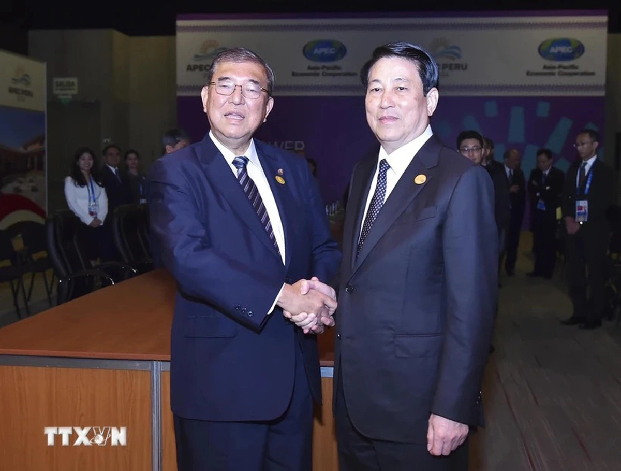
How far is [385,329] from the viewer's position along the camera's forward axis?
178cm

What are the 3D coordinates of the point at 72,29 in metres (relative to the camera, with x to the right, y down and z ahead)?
(-4.47, -3.86, 14.27)

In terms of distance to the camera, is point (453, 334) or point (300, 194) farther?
point (300, 194)

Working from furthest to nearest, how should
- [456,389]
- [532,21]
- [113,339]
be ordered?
[532,21], [113,339], [456,389]

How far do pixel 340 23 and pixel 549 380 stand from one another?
9.00m

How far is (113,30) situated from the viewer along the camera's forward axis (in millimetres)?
14383

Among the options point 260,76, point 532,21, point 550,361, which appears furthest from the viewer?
point 532,21

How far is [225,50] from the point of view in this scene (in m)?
2.09

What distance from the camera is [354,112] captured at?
43.0 ft

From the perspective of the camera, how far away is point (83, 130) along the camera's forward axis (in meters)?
14.4

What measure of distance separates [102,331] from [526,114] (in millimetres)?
11173

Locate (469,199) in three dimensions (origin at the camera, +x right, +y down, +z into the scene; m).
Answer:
(0.35, -0.08, 1.69)

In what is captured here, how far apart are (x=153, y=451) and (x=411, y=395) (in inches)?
46.4

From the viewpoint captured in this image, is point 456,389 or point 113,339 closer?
point 456,389

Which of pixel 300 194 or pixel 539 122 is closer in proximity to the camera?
pixel 300 194

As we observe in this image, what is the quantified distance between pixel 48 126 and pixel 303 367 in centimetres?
1326

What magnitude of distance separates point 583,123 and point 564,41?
1.42m

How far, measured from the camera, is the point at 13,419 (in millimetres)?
2590

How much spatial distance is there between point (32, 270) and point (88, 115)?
8275 millimetres

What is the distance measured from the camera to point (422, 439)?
179cm

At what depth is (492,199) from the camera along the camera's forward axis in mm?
1744

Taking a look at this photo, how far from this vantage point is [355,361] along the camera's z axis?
184cm

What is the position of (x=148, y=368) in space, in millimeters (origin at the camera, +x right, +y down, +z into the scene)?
(-548, 449, 2574)
